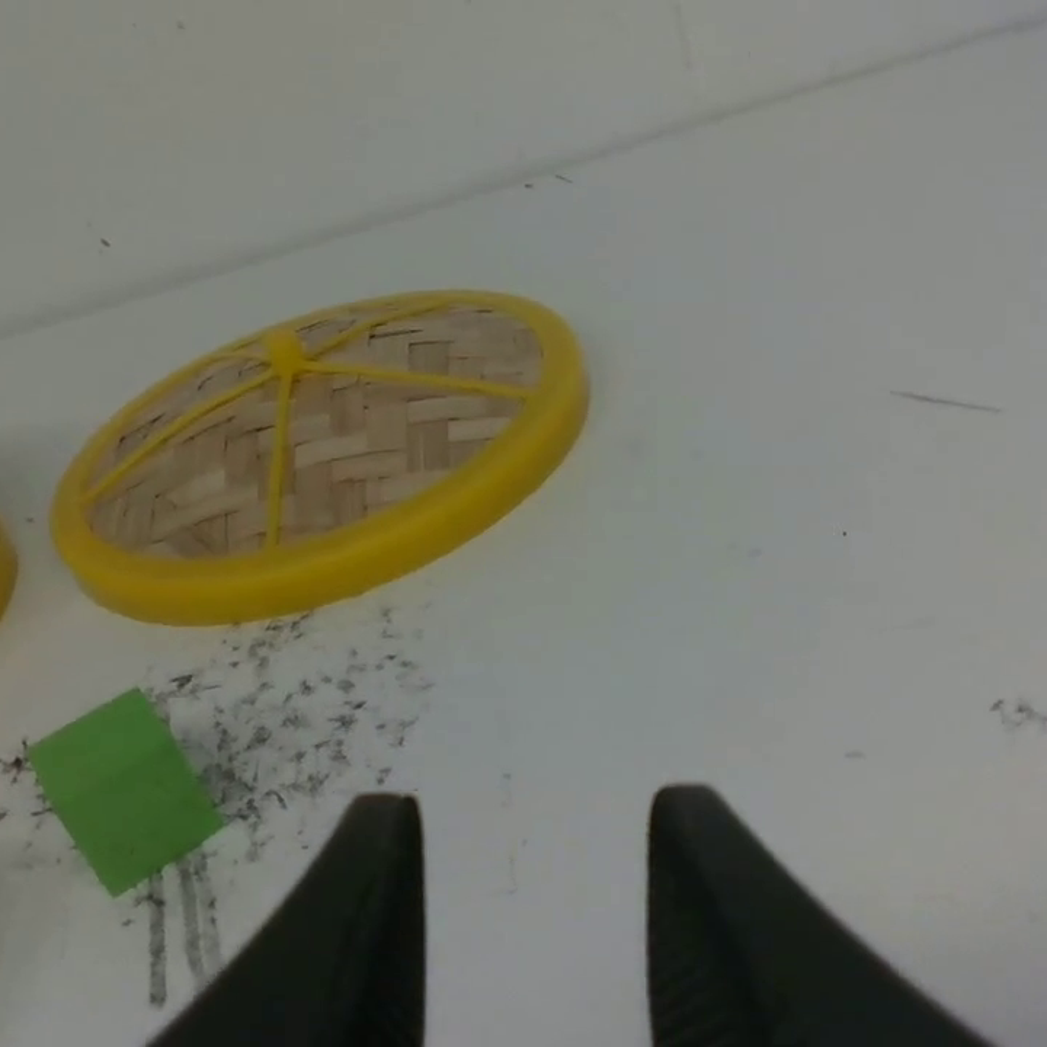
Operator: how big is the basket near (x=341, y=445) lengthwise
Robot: 20.9cm
